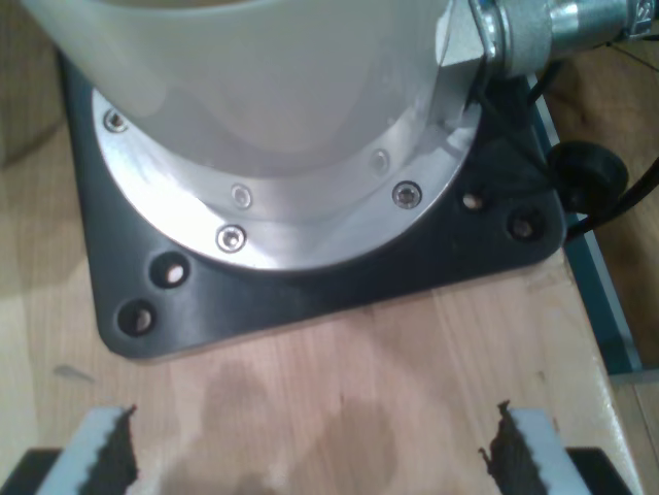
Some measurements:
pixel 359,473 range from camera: 18.5 cm
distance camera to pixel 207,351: 19.5 cm
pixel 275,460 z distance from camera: 18.7 cm
